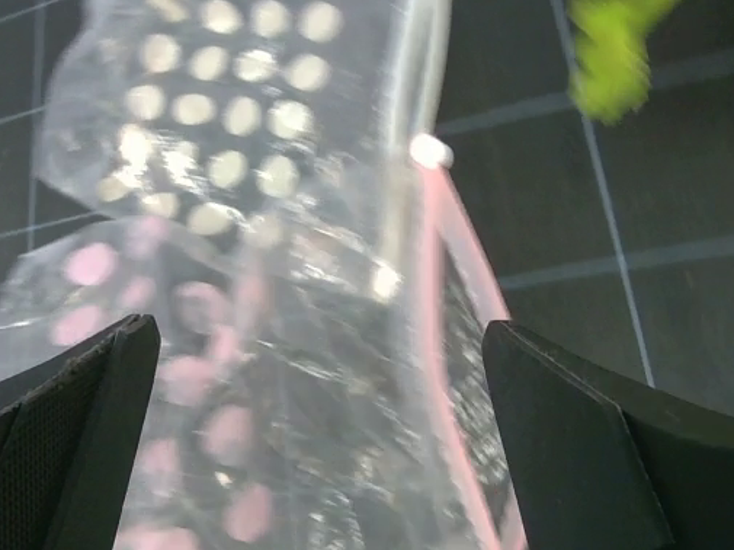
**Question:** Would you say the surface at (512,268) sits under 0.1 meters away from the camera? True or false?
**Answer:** False

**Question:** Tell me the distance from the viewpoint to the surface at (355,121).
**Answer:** 39.2 centimeters

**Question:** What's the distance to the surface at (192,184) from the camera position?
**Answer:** 40.8 centimeters

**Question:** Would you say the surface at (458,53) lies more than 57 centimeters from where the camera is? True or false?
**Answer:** False

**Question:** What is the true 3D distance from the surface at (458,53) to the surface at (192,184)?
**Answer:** 20.7 centimeters

